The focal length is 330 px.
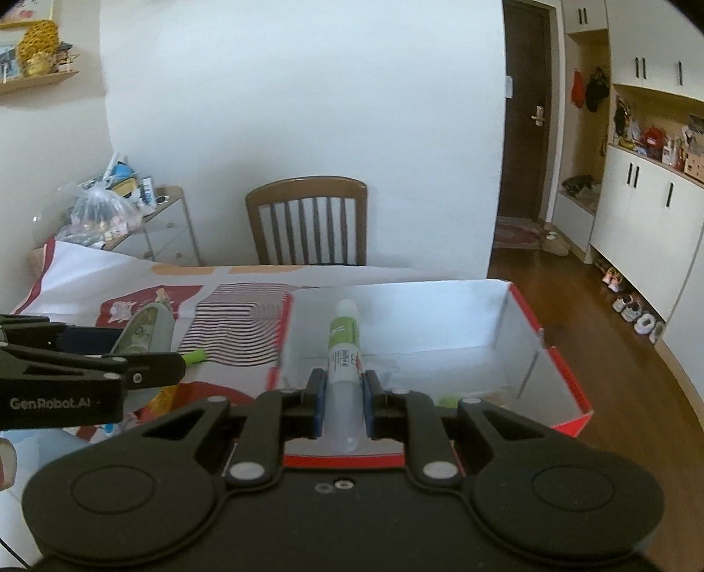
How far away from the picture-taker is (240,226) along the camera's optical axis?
1.31 meters

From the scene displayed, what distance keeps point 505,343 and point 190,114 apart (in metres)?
1.31

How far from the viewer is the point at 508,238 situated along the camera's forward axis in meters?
2.41

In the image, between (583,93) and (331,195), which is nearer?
(331,195)

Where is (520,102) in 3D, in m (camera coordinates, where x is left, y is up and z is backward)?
(-1.500, 1.690, -2.122)

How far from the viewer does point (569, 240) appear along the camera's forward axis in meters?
2.29

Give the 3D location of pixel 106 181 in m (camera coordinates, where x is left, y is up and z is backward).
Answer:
(0.887, 0.443, -0.921)

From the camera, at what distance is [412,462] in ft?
0.20

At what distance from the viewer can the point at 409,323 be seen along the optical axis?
41.4 centimetres

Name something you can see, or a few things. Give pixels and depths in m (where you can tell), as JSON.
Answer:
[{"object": "dispenser", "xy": [143, 328], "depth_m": 0.179}, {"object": "green label", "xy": [344, 331]}, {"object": "red-rimmed white box", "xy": [568, 383], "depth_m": 0.247}]

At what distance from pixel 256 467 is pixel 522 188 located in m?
3.18

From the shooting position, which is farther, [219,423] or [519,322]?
[519,322]

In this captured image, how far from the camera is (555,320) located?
5.333ft

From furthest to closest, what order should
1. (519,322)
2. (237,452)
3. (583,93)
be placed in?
(583,93) → (519,322) → (237,452)

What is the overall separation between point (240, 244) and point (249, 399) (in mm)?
1091

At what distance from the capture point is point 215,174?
1.19m

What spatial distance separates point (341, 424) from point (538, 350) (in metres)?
0.28

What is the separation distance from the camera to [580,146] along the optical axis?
82.29 inches
